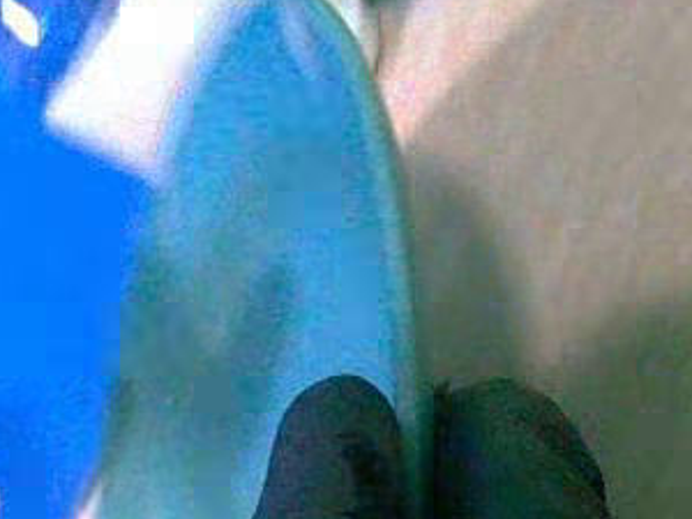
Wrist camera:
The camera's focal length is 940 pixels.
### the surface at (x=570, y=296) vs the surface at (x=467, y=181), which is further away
The surface at (x=467, y=181)

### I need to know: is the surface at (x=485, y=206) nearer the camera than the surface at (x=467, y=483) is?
No

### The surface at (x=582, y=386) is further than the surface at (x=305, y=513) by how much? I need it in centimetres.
12.6cm

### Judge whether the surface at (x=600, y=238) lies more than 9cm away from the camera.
Yes

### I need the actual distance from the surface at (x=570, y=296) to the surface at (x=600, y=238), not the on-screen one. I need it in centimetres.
1.5cm

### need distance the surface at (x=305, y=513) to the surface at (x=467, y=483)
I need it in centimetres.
1.4cm

